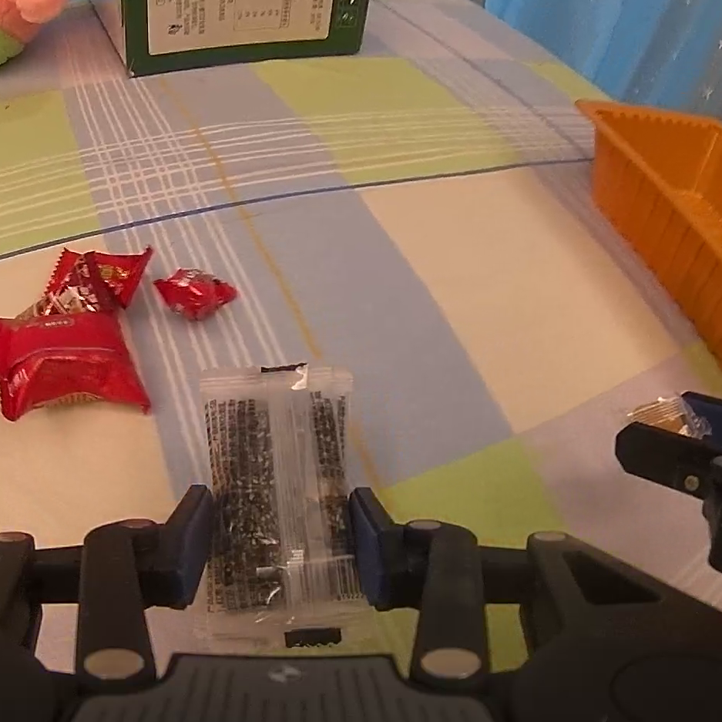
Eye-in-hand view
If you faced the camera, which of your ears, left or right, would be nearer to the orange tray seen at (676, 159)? left
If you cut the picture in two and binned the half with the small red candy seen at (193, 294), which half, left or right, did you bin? left
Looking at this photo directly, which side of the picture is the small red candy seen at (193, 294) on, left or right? left
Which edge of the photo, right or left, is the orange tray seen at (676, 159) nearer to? right
